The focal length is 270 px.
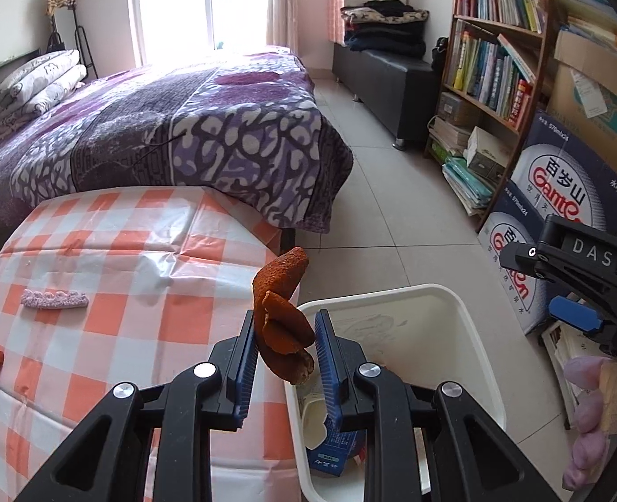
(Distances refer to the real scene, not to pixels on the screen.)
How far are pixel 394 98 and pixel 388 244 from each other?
0.705 meters

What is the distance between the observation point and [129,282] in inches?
10.98

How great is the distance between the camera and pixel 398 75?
900mm

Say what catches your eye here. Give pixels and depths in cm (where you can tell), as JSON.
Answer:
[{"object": "black bench", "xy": [386, 79], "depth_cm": 102.9}, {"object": "curled orange peel", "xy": [282, 313], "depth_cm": 10.4}, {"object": "bookshelf", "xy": [491, 62]}, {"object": "white trash bin", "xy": [464, 313], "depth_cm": 28.3}, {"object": "purple blanket", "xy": [160, 128], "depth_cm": 41.6}, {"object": "checked table", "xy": [125, 269], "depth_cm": 28.9}]

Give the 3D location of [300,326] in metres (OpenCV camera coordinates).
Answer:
(-0.003, 0.030, 0.107)

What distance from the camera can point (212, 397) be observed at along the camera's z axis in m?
0.067

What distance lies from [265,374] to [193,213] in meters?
0.269

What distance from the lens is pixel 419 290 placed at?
12.08 inches

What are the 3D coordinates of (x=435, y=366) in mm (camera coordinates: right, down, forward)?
(184, 163, 334)

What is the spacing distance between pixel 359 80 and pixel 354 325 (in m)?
1.569

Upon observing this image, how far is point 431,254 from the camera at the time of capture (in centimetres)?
71.3

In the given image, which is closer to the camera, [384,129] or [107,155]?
[107,155]

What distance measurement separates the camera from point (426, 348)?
357 millimetres

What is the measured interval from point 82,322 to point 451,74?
4.127ft

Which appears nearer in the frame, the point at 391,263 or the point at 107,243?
the point at 107,243

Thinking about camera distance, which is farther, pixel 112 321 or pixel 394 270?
pixel 394 270

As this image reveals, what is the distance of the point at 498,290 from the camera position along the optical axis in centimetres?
63.5

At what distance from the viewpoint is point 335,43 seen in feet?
5.826
